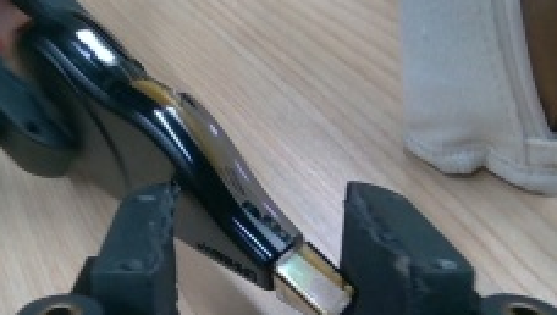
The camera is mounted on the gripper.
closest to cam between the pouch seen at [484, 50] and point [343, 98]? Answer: The pouch seen at [484, 50]
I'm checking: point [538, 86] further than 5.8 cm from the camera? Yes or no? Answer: Yes
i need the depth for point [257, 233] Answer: 9.1 cm
